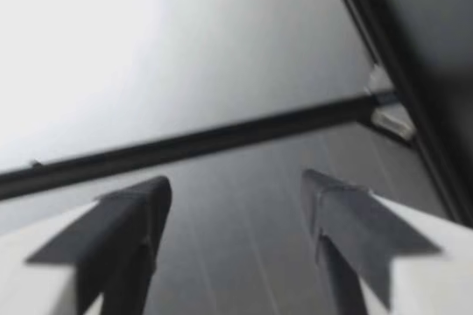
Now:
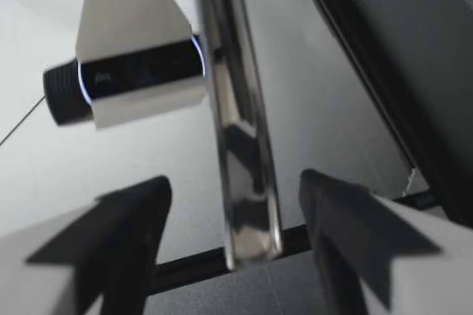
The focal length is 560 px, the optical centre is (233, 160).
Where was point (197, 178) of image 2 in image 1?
[155, 66]
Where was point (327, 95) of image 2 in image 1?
out of view
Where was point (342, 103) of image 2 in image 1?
[308, 1]
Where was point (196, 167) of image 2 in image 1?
[154, 56]
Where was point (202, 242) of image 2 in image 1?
[157, 132]
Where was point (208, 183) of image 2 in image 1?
[165, 72]
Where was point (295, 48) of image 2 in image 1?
out of view
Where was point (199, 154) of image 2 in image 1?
[157, 42]
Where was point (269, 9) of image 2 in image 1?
out of view
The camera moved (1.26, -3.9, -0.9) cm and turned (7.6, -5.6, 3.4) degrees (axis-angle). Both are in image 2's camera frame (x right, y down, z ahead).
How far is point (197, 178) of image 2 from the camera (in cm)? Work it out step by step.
Match in image 1: (155, 66)
Lens distortion: small
Corrected for the turn = (155, 66) rotated by (-7.6, 5.6, -3.4) degrees = (208, 145)
Shift in y = 145 - 178 = -33 px
Pixels from centre = 145 - 160 = -15 px
Depth = (focal length × move down - pixels from centre × move ahead) / shift = (560 × (-3.9) - (-15) × (-0.9)) / (-33) = (-2184 - 13.5) / (-33) = -2197.5 / (-33) = 66.6 cm
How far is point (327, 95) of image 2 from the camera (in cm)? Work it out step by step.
Match in image 1: out of view, so can't triangulate
Estimated depth ≈ 70.0 cm
